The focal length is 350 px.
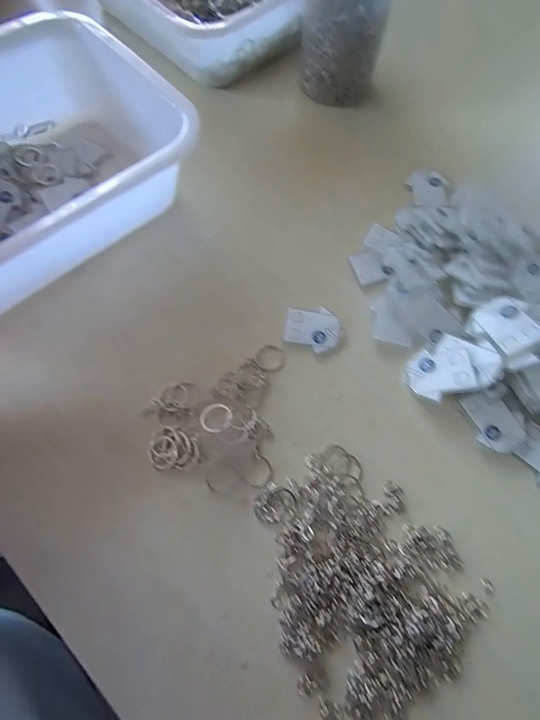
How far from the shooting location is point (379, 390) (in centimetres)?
30.2

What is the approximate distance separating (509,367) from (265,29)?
1.431ft

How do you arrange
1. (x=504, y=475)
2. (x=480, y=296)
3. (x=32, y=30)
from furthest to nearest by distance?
1. (x=32, y=30)
2. (x=480, y=296)
3. (x=504, y=475)

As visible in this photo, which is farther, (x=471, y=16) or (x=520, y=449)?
(x=471, y=16)

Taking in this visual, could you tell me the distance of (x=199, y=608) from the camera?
9.88 inches

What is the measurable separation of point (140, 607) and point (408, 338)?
29.6cm

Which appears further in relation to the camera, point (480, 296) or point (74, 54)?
point (74, 54)

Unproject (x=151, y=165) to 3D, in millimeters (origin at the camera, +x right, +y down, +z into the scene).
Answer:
(-95, -157, 284)

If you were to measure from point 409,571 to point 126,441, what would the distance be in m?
0.235

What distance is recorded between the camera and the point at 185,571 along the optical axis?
260 millimetres

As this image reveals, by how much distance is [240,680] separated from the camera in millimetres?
230

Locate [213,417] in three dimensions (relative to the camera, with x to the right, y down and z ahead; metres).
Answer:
(-0.046, 0.047, 0.292)

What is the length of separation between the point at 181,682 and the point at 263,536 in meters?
0.100

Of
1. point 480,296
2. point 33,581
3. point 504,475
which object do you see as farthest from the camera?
point 480,296

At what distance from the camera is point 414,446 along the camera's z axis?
0.943 feet

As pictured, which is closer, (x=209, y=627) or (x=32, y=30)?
(x=209, y=627)

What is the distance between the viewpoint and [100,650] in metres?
0.233

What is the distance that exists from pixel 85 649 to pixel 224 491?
130 millimetres

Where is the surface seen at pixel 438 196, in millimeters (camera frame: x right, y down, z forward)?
(181, -175, 379)

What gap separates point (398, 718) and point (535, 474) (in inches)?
7.70

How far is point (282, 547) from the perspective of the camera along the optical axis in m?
0.260

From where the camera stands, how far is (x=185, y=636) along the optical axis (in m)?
0.243

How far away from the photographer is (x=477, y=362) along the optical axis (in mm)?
288
